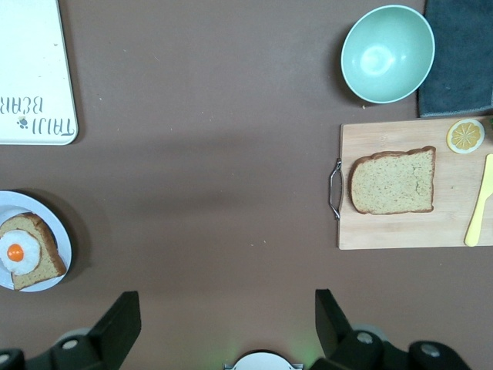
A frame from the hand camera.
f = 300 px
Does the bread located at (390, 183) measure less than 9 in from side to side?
Yep.
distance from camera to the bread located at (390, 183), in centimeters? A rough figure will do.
Approx. 51 cm.
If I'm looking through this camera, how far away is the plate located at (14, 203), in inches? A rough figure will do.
Approx. 22 in.
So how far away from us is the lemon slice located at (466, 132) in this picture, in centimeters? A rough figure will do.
Approx. 49 cm.
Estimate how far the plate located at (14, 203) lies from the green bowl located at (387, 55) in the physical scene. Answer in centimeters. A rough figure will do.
Approx. 72 cm.
